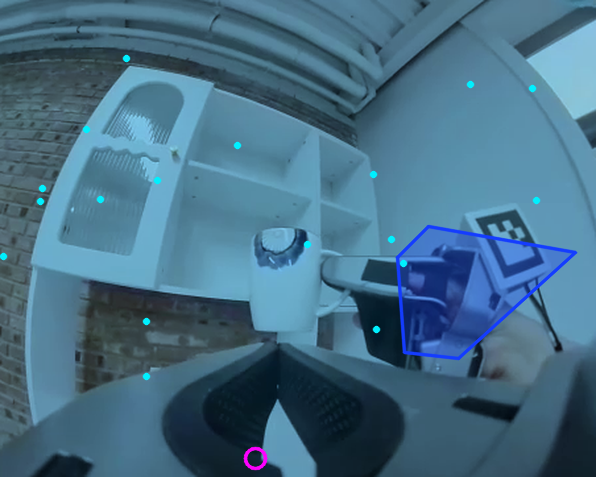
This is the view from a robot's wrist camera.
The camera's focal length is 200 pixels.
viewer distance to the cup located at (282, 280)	178 millimetres
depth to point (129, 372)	460 millimetres
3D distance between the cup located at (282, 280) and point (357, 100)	1510 millimetres
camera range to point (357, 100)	1222 millimetres
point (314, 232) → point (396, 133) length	1049 millimetres
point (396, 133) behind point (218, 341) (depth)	509 millimetres
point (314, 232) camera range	601 millimetres
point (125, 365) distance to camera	461 millimetres
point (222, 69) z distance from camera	981 millimetres
